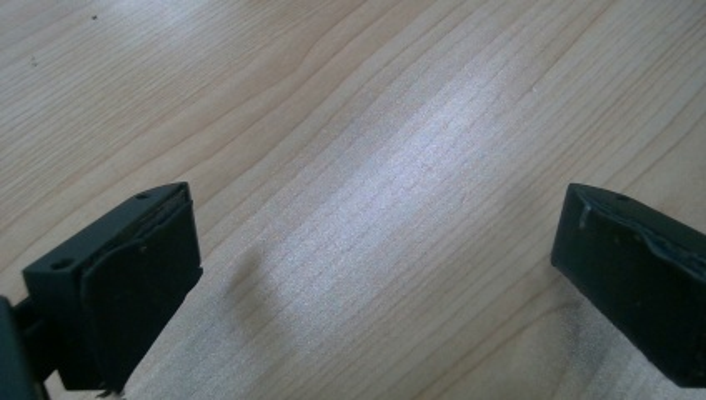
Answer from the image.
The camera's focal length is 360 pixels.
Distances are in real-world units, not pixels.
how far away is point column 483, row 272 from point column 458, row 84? 69 mm
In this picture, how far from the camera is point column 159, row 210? 76 mm
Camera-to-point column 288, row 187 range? 122 mm
